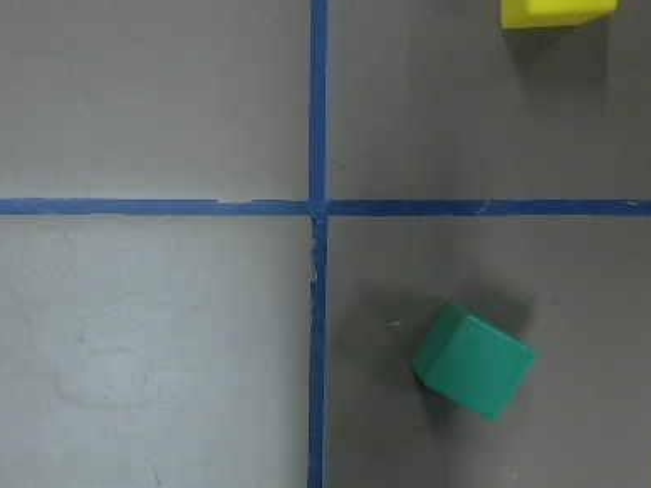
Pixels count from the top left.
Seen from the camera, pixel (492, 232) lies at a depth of 0.502 metres.
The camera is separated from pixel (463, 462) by 0.517 metres.
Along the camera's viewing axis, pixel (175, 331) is 0.492 metres out.
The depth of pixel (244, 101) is 0.480 metres.
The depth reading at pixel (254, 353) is 0.497 metres.
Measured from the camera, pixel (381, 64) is 0.485 metres away.
